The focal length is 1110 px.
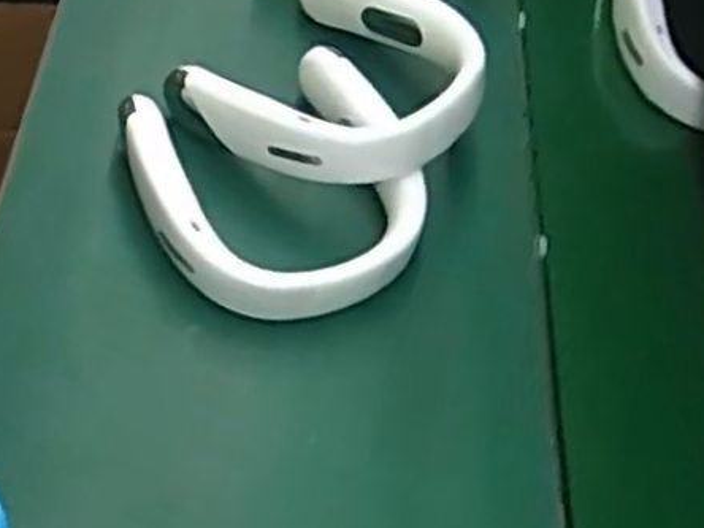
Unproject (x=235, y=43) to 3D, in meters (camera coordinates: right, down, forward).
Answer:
(-0.096, -0.181, 0.889)

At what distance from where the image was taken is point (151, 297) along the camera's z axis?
75.5 centimetres

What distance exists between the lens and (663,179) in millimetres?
950

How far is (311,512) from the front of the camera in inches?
26.62

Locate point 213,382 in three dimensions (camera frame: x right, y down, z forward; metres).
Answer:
(-0.090, 0.075, 0.714)

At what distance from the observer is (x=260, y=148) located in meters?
0.778

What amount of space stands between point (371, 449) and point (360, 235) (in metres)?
0.180

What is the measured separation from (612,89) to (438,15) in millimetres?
210

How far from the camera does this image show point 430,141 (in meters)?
0.780

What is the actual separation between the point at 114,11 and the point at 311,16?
0.171 m

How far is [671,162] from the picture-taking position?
3.121 ft

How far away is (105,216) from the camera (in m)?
0.794

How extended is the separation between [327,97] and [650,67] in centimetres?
27.6

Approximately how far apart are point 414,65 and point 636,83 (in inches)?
7.74

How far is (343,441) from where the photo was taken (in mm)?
702

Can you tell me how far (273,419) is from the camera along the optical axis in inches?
27.75

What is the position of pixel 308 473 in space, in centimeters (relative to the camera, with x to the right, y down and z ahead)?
(-2.9, 12.5, 68.8)
